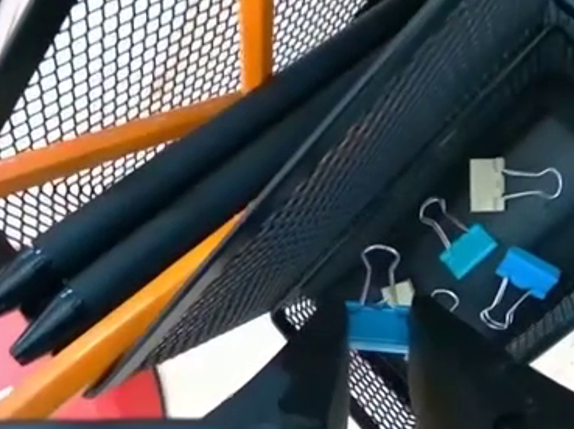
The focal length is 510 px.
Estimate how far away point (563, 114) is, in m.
0.141
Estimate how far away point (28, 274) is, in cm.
7.4
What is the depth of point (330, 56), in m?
0.106
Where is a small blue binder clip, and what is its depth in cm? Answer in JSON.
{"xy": [465, 252], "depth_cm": 15.2}
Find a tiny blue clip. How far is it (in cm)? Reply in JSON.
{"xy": [375, 322], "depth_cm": 9.6}
